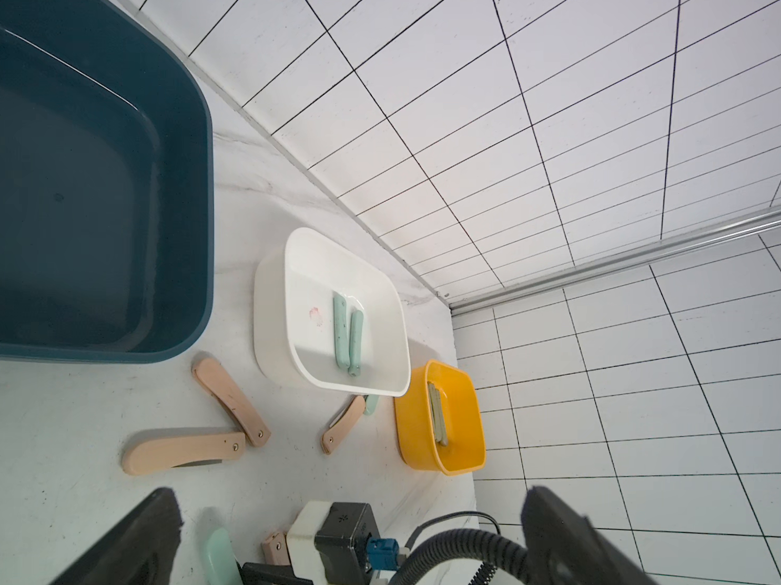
Query: which direction should the robot hand go, and how much, to face the blue box at pixel <197, 204> straight on
Use a full sentence.
Result: Centering the claw on the blue box at pixel <197, 204> means moving it 4.7in to the left and 0.9in up.
